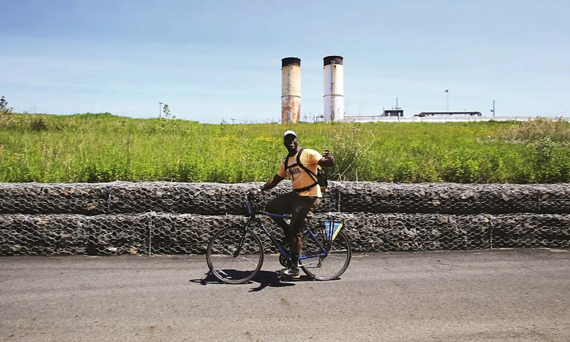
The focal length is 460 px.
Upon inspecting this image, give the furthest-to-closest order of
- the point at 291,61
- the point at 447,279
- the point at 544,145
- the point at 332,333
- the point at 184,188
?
the point at 291,61
the point at 544,145
the point at 184,188
the point at 447,279
the point at 332,333

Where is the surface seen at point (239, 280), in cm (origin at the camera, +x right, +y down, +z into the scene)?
(-62, 148, 628)

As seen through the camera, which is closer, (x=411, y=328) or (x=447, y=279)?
(x=411, y=328)

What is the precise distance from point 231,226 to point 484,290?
3.40m

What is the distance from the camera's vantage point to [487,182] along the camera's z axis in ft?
31.8

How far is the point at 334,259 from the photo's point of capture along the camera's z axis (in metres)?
6.53

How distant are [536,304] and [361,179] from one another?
4724 mm

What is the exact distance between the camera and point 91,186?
7.81 metres

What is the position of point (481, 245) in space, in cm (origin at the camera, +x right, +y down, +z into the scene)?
(342, 129, 801)

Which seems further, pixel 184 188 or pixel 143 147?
pixel 143 147

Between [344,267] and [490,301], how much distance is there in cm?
195

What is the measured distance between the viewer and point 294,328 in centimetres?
463

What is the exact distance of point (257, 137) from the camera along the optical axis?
633 inches

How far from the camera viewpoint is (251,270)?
21.2 ft

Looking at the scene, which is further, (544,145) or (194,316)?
(544,145)

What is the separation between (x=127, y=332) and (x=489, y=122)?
23841 millimetres

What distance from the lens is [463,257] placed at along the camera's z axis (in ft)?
24.7

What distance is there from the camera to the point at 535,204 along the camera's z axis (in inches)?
325

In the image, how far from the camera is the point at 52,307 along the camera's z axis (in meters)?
5.16

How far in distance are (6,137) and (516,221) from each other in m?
13.9

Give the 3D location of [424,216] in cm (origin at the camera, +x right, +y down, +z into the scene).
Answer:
(240, 79, 795)

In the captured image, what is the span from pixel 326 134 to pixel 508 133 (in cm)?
649

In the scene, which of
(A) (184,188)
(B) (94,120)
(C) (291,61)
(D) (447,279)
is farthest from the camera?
(C) (291,61)
